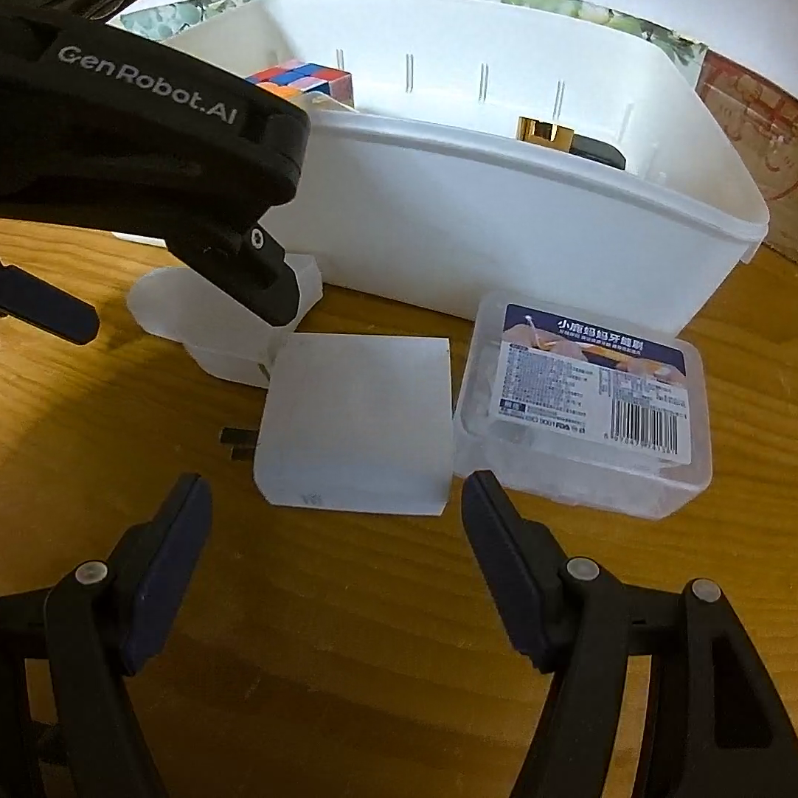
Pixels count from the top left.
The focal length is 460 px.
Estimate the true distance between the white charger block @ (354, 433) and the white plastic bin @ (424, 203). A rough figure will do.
7 centimeters
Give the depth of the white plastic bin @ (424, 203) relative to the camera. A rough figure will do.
14 centimeters
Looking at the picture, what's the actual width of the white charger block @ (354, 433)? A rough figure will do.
5 centimeters
